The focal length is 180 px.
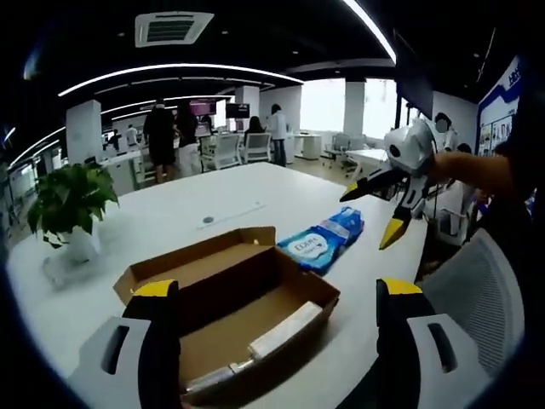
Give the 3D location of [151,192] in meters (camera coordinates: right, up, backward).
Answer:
(-0.679, 0.053, -0.786)

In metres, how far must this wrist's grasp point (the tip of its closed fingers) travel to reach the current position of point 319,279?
0.17

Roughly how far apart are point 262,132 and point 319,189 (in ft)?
8.77

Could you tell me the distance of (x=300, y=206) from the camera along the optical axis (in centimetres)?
69.0

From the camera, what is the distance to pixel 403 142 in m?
0.20

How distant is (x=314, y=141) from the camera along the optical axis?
15.779ft

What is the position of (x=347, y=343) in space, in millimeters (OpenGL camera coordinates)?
(116, -239, -219)

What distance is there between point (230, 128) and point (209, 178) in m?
3.47

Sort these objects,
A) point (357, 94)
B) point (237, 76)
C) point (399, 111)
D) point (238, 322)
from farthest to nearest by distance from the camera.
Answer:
point (237, 76), point (357, 94), point (399, 111), point (238, 322)

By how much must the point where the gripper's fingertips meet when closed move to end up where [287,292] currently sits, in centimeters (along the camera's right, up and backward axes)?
(2.0, -12.8, -20.4)

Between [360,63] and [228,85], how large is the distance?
16.440ft

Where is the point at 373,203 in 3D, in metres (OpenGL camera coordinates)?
(0.427, -0.001, -0.732)

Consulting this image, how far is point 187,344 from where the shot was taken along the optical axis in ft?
0.66

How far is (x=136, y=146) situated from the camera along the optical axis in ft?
12.21

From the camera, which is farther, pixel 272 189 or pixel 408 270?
pixel 272 189

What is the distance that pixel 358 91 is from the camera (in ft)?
13.31

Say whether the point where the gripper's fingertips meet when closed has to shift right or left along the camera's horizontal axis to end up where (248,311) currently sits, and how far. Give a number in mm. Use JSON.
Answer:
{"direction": "left", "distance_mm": 53}

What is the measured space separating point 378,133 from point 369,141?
36.4cm

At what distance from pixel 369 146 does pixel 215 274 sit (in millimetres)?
5040

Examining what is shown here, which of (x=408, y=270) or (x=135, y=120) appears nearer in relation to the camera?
(x=408, y=270)

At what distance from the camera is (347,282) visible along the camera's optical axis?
13.87 inches

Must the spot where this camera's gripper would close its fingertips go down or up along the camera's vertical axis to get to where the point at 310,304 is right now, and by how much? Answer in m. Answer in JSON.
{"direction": "down", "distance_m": 0.105}

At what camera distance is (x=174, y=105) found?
15.986 feet

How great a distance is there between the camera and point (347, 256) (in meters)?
0.43

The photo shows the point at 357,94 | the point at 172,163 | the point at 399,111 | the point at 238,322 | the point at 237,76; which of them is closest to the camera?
the point at 238,322

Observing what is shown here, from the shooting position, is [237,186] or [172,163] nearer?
[237,186]

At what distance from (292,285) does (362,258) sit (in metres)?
0.22
